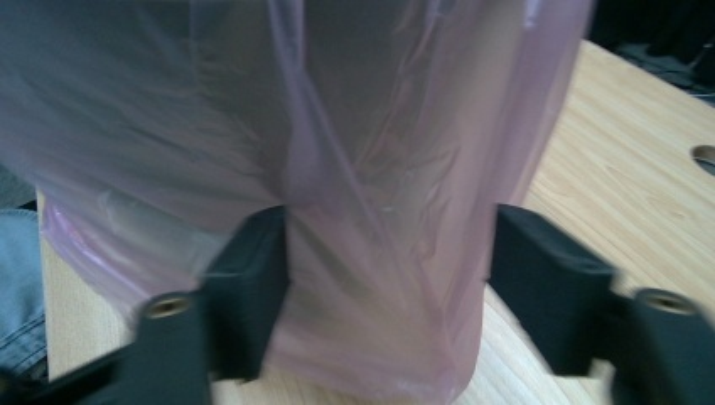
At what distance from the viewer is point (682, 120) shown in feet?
1.20

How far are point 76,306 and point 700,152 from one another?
0.51m

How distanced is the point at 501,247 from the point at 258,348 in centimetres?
6.2

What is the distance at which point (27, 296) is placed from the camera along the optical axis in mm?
265

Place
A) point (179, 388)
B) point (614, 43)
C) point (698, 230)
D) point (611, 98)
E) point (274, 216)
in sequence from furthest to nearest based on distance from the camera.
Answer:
1. point (614, 43)
2. point (611, 98)
3. point (698, 230)
4. point (274, 216)
5. point (179, 388)

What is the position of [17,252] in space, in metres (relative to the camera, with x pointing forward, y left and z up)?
(0.291, 0.271, -0.040)

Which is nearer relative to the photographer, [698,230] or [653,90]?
[698,230]

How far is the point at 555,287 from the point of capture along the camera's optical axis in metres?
0.07

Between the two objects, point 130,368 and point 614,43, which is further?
point 614,43

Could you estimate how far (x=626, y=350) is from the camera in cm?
6.3

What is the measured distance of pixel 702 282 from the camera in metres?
0.25

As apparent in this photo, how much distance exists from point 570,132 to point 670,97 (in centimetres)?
15.2

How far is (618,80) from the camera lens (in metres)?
0.41

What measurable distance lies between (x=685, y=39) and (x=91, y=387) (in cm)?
240.2

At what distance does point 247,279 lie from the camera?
0.07 metres

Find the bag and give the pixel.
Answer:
(371, 152)

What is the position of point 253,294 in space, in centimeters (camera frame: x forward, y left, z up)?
(6.8, 1.9, -1.7)

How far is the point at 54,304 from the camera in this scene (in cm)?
21.3
